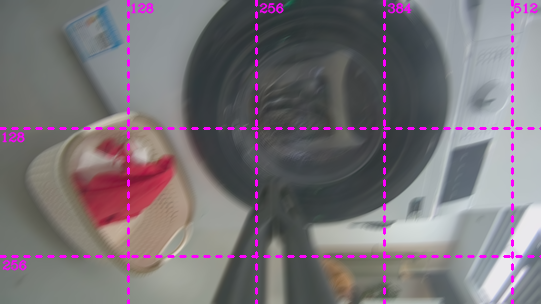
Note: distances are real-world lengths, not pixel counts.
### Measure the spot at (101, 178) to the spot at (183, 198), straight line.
It comes to 14.2 centimetres.

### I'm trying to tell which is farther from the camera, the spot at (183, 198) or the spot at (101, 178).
Farther: the spot at (183, 198)

